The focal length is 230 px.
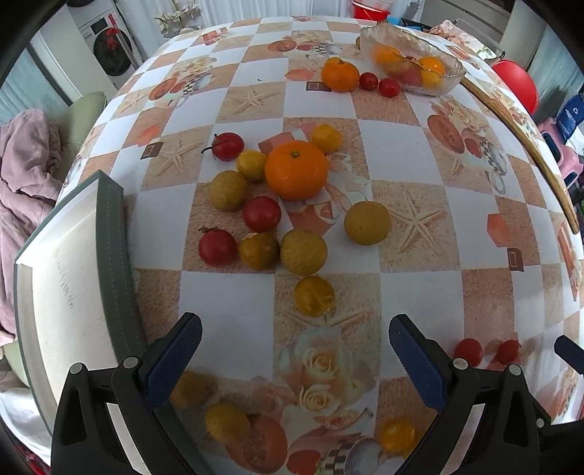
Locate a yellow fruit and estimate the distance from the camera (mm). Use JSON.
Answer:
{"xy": [315, 295], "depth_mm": 111}

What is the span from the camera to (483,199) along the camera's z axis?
13.8 cm

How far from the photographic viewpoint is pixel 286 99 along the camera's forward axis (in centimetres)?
17.6

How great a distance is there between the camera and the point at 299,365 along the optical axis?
11.6 cm

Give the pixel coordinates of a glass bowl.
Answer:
(453,69)

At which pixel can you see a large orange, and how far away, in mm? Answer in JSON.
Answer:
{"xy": [296, 169], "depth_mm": 120}

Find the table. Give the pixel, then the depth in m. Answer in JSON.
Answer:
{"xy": [234, 322], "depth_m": 0.125}

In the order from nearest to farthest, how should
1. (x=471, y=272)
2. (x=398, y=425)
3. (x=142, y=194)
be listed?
(x=398, y=425) < (x=471, y=272) < (x=142, y=194)

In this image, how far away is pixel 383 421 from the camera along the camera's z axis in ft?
0.333

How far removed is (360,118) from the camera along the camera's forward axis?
0.542 ft

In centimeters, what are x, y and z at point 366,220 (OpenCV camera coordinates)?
(3.9, -1.6, 11.6)

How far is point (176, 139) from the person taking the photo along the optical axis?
6.74 inches

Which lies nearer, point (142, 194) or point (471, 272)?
point (471, 272)

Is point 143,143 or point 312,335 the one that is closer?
point 312,335

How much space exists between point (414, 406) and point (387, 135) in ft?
0.663

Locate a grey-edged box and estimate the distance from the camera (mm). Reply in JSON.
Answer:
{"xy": [110, 227], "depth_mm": 118}

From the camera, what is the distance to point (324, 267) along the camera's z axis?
13.1cm

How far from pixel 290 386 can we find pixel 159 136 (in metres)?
0.243

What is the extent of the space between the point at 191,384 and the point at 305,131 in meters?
0.194

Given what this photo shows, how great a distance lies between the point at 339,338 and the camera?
11.9cm

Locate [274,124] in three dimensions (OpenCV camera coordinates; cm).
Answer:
(-1.7, -10.4, 16.7)

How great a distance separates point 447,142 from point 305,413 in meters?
0.243
